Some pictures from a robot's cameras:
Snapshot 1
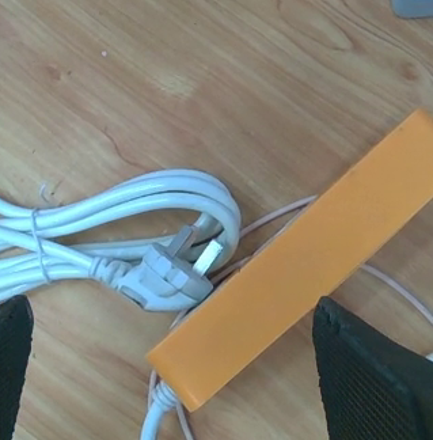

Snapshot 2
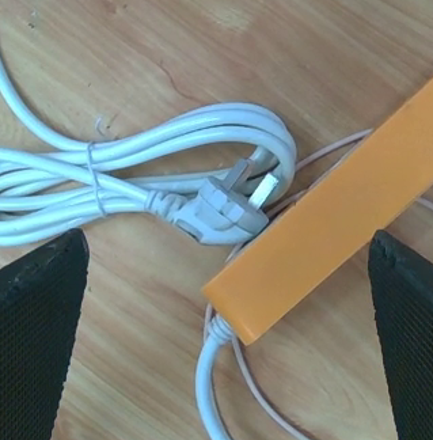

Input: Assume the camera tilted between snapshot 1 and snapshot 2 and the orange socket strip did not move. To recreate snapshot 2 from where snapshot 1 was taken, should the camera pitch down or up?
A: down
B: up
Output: A
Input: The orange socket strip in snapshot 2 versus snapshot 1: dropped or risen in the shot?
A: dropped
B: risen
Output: B
